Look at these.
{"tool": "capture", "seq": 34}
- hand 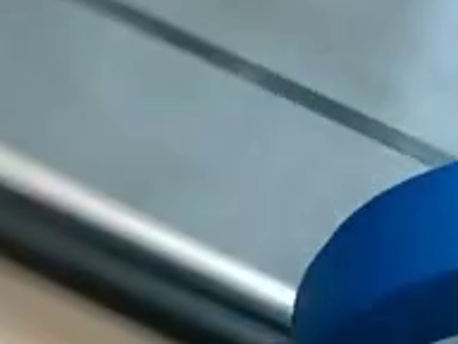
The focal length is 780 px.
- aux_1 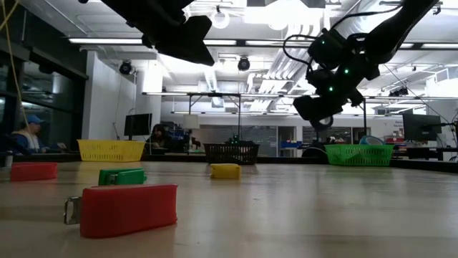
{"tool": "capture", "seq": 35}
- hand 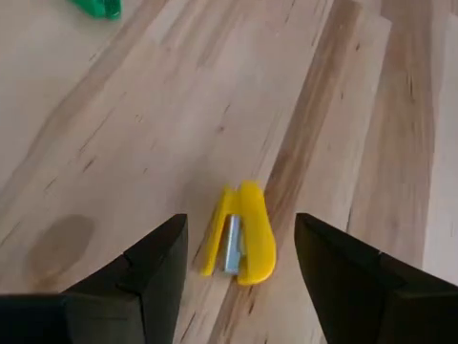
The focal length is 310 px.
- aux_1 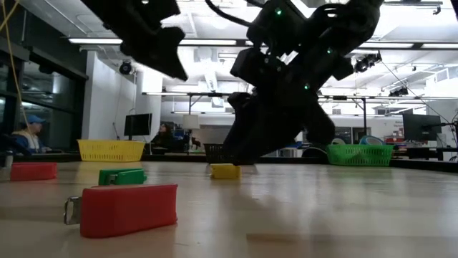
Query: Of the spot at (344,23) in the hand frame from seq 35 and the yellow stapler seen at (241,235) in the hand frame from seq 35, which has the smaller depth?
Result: yellow stapler seen at (241,235) in the hand frame from seq 35
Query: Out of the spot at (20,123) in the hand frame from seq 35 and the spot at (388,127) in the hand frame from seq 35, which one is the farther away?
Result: spot at (388,127) in the hand frame from seq 35
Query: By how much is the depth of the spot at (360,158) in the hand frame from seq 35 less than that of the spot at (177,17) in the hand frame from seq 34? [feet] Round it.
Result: 6
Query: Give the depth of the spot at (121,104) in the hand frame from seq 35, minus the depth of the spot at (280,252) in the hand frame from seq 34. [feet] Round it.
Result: -4
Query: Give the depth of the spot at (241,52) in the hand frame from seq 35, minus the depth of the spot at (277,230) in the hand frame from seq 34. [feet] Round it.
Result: -4
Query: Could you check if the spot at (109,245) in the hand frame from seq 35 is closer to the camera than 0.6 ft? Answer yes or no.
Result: yes
